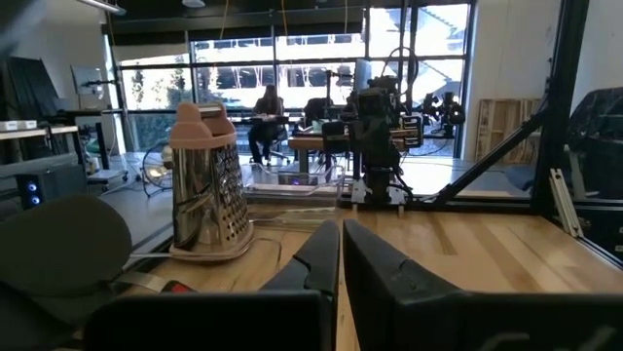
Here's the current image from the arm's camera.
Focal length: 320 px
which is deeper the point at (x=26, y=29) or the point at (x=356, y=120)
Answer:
the point at (x=26, y=29)
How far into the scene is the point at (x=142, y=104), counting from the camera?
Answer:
About 193.3 inches from the camera.
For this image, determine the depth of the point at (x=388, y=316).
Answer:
The depth is 2.4 inches.
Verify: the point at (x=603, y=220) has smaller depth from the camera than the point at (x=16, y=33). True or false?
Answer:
True
